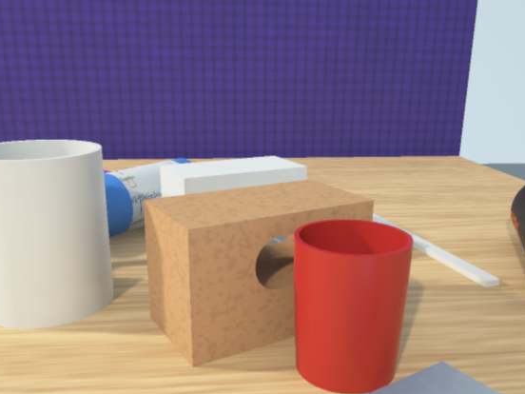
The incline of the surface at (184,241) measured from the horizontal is 90°.
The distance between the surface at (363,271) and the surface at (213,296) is 7.0 centimeters.
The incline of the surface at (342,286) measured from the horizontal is 89°.
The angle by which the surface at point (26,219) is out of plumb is 0°.
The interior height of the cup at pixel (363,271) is 5.9 centimeters.
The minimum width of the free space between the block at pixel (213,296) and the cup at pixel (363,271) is 0.8 centimeters.
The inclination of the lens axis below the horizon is 14°.
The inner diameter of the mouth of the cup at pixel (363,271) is 4.6 centimeters.
